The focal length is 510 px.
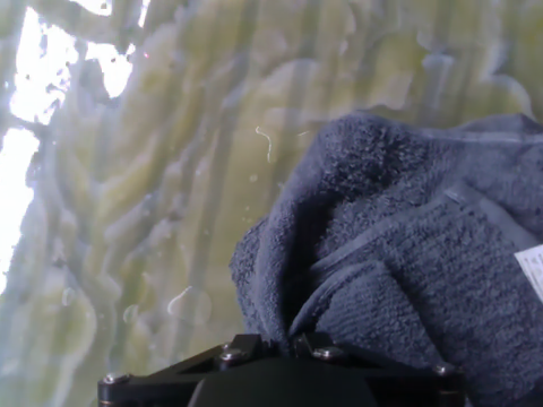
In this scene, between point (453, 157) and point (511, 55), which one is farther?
point (511, 55)

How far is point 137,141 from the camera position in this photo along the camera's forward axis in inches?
13.18

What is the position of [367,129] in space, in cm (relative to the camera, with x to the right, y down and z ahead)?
(4.5, -3.5, 23.8)

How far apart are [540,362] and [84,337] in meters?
0.265

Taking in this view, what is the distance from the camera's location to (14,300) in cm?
34.5

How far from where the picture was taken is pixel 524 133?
24.2 centimetres

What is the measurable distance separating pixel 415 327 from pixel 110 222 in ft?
0.701

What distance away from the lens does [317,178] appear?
9.31 inches

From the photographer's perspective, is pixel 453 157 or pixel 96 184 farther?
pixel 96 184

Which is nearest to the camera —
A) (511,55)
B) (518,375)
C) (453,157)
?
(518,375)

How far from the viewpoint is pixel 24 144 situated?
347 mm

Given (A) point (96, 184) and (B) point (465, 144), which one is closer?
(B) point (465, 144)

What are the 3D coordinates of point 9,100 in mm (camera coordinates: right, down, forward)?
(-175, -69, 350)

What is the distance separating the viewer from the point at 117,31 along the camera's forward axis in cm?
34.0

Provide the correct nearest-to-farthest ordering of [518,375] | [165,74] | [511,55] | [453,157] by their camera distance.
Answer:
[518,375] < [453,157] < [511,55] < [165,74]

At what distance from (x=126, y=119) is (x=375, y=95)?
160 millimetres

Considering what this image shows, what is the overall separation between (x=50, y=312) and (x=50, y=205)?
70 millimetres

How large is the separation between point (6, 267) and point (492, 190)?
11.95 inches

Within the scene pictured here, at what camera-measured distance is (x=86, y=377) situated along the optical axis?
1.102 ft

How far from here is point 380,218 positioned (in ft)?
0.771

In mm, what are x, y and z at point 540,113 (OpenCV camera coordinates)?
(158, -53, 296)

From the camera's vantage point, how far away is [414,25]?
309 millimetres

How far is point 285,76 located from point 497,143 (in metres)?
0.136
